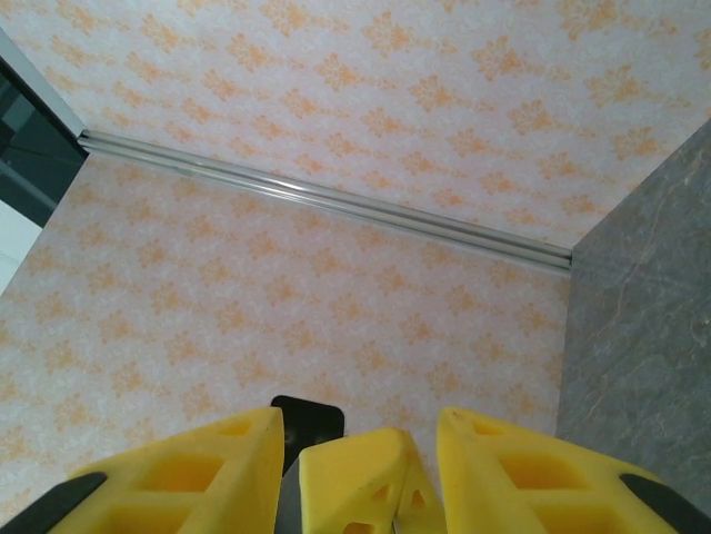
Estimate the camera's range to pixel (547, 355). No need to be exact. 72 cm.
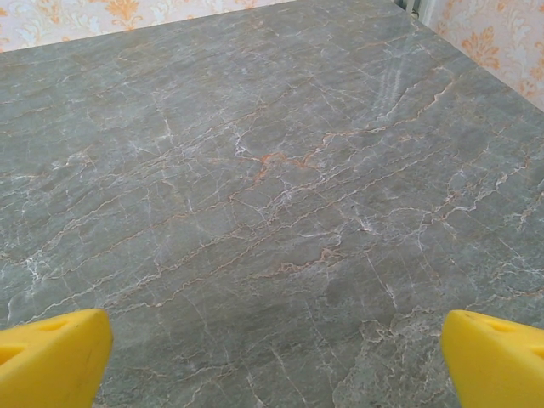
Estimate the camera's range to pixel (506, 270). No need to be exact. 17 cm.
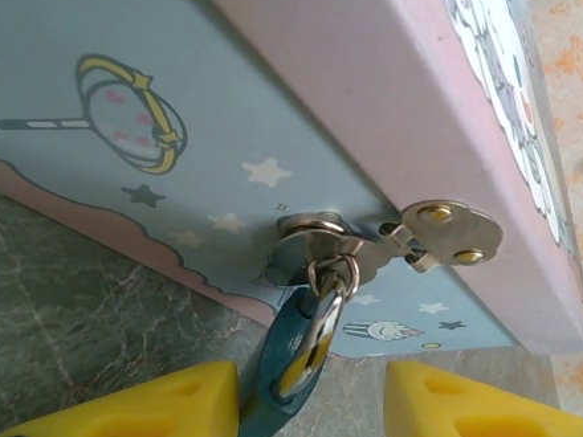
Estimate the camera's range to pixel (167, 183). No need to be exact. 8 cm.
